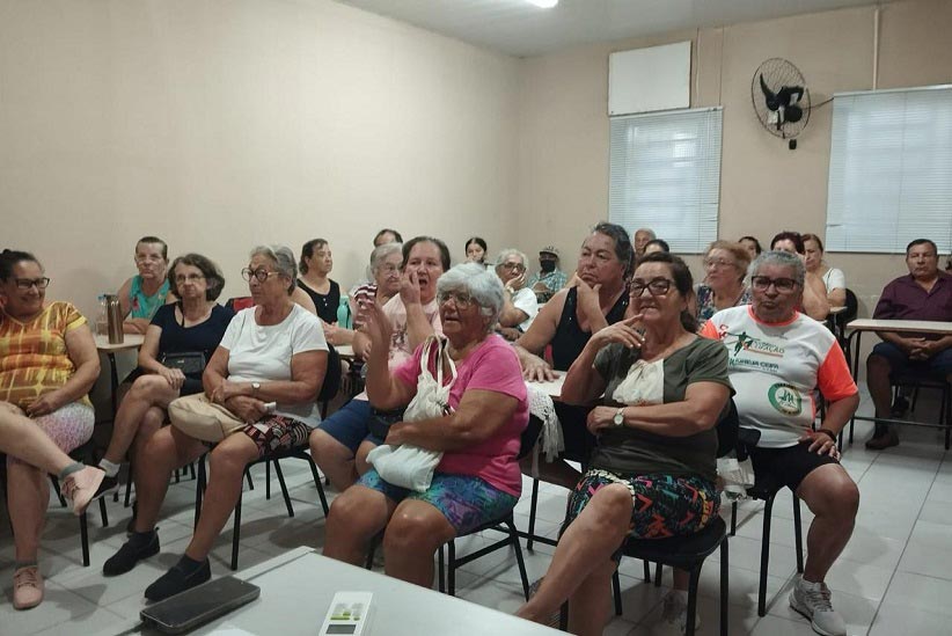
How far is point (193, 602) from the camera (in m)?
1.284
